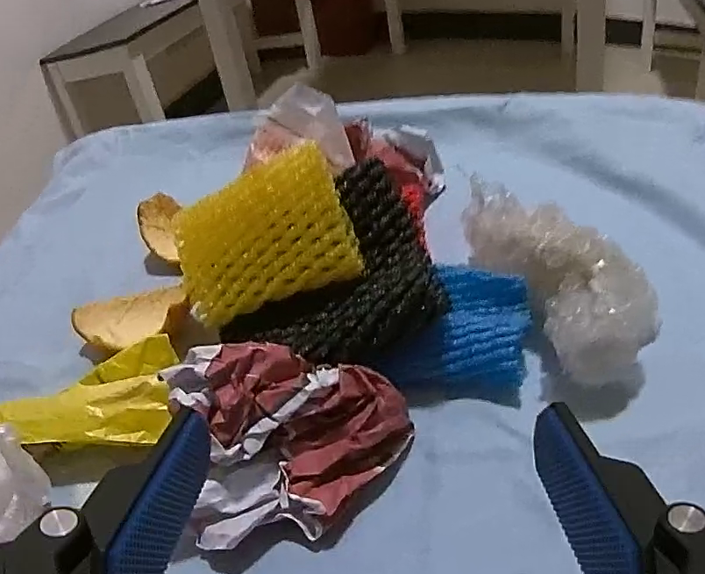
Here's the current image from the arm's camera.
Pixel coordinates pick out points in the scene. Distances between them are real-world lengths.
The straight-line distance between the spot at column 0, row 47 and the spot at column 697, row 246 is 130.5 centimetres.
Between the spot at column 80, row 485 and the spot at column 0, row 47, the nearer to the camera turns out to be the spot at column 80, row 485.
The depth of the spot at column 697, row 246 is 22.1 centimetres.
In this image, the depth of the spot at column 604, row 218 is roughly 25.0 centimetres.
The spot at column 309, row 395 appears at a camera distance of 16.8 centimetres.
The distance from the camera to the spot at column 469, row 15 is 173.0 centimetres.
